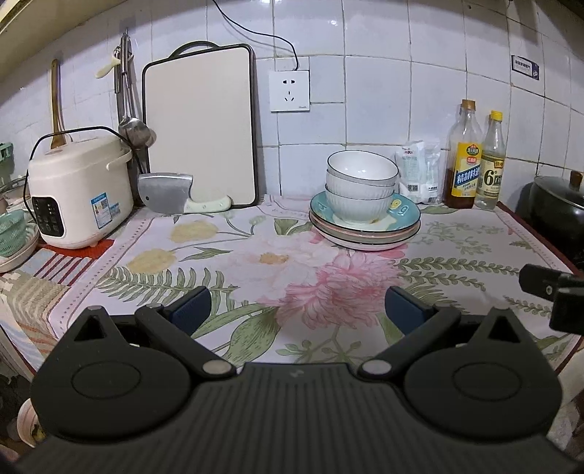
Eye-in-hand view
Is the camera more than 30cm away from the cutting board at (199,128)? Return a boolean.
True
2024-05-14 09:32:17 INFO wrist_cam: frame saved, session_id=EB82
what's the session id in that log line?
It's EB82
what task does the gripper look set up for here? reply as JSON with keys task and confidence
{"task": "handling dishes or other items on a kitchen counter", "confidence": "low"}
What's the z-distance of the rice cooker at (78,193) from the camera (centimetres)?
39.5cm
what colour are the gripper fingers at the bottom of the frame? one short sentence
The gripper fingers are black.
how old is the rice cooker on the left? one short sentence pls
I can't tell the rice cooker's age from the photo.
